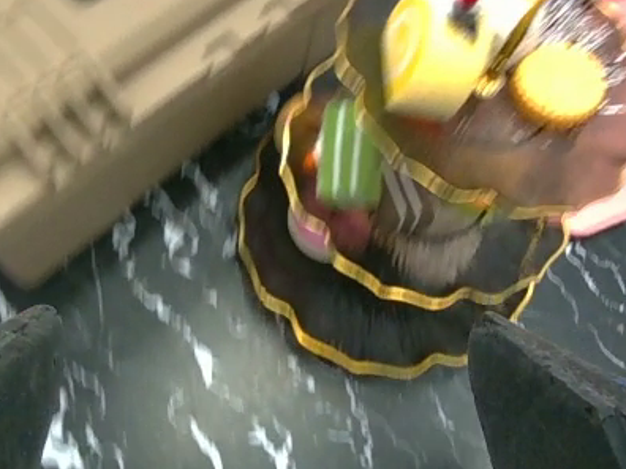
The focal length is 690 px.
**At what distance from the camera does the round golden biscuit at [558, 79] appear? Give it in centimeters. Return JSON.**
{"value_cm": 36.3}

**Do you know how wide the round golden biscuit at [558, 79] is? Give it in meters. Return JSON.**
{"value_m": 0.047}

